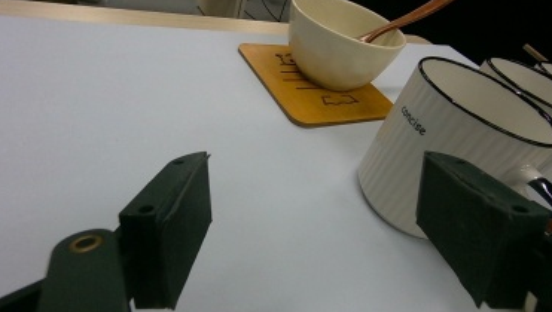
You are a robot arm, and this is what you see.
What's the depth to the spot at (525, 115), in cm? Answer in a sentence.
Relative to the camera, the spot at (525, 115) sits at a depth of 19.8 centimeters.
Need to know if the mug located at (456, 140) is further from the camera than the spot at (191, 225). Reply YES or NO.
YES
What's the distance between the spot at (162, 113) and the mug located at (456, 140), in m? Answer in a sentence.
The actual distance between the spot at (162, 113) and the mug located at (456, 140) is close to 0.193 meters.
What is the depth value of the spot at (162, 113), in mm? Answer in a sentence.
From the lens, the spot at (162, 113) is about 237 millimeters away.
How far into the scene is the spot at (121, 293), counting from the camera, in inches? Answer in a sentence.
The estimated depth of the spot at (121, 293) from the camera is 2.0 inches.
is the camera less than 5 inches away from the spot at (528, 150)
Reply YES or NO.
NO
